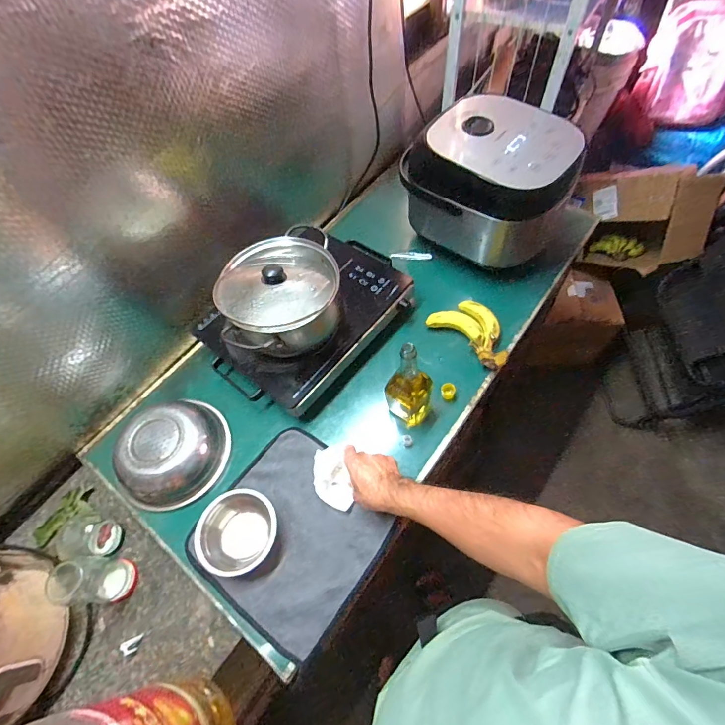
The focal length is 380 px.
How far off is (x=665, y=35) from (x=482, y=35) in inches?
52.15

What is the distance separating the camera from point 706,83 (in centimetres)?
167.0

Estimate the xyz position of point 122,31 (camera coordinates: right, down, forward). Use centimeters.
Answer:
(-32.6, -45.1, 55.0)

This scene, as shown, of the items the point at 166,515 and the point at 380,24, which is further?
the point at 380,24

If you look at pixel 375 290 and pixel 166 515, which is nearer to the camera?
pixel 166 515

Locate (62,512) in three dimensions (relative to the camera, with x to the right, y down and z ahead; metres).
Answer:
(-0.572, 0.288, 0.740)

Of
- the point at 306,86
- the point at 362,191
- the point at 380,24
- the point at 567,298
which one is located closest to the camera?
the point at 306,86

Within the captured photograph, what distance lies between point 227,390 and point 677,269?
1492 millimetres

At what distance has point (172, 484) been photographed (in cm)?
72.4

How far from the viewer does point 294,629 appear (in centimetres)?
58.7

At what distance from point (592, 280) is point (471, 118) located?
970mm

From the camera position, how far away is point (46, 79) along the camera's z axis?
0.515m

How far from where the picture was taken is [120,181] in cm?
64.0

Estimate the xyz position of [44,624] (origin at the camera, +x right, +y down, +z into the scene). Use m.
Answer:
(-0.487, 0.404, 0.590)

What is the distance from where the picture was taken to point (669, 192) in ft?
4.403

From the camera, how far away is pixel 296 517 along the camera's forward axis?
68.1cm

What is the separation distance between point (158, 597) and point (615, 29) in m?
2.392

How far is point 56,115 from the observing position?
1.779 ft

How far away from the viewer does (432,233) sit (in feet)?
3.097

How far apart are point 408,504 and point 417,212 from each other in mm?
692

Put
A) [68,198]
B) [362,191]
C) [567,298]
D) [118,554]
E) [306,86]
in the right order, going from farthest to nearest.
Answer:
1. [567,298]
2. [362,191]
3. [306,86]
4. [118,554]
5. [68,198]

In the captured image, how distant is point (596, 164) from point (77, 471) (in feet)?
8.293

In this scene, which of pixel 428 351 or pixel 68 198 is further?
pixel 428 351
